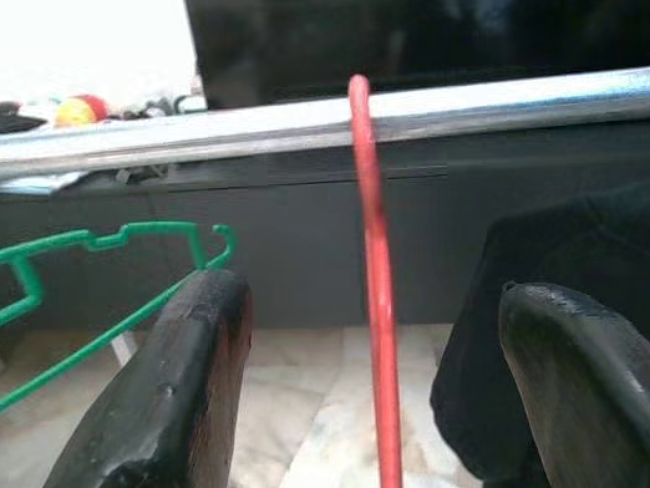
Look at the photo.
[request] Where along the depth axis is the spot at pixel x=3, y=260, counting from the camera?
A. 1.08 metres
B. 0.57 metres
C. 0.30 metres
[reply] C. 0.30 metres
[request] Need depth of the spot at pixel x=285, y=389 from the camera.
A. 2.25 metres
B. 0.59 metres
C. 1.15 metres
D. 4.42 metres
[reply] C. 1.15 metres
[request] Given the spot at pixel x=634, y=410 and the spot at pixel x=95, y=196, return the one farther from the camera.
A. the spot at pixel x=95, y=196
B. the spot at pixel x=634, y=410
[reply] A. the spot at pixel x=95, y=196
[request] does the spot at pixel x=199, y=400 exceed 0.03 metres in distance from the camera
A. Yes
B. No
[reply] A. Yes
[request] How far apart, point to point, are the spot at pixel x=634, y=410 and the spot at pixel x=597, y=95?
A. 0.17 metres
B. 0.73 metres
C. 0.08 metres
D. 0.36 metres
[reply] A. 0.17 metres
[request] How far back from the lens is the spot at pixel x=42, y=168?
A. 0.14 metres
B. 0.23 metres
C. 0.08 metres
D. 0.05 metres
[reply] B. 0.23 metres
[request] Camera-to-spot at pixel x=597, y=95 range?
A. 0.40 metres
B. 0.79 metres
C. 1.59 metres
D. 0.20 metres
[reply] D. 0.20 metres
